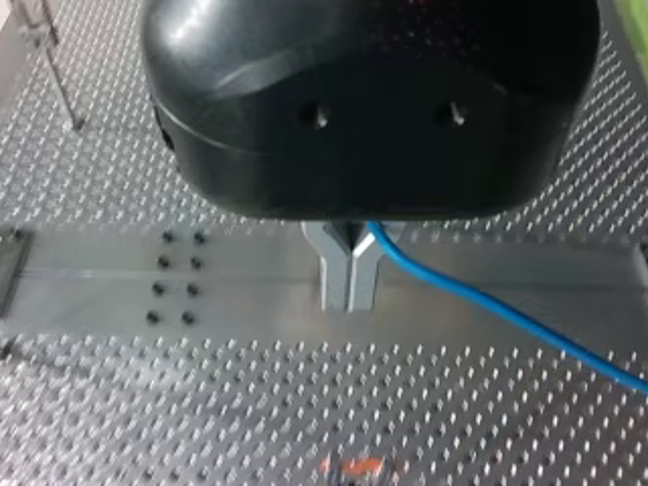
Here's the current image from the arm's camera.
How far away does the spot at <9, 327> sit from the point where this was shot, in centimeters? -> 51.8
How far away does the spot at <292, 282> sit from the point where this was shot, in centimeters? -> 56.0
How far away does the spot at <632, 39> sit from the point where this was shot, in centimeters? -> 80.8
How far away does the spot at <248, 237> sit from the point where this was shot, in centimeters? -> 58.9
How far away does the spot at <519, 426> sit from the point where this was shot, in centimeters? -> 48.2
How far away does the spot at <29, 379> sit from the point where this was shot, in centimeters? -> 49.0
